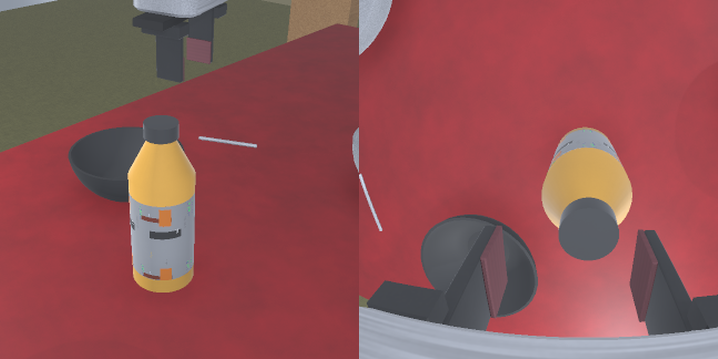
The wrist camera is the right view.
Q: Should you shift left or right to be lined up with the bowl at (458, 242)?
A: left
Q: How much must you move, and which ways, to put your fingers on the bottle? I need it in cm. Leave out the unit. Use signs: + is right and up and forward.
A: (0.9, 0.1, 7.4)
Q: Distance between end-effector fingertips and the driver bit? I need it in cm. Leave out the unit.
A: 35.3
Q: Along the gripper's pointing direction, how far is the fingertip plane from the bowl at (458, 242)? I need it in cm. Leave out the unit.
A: 20.5
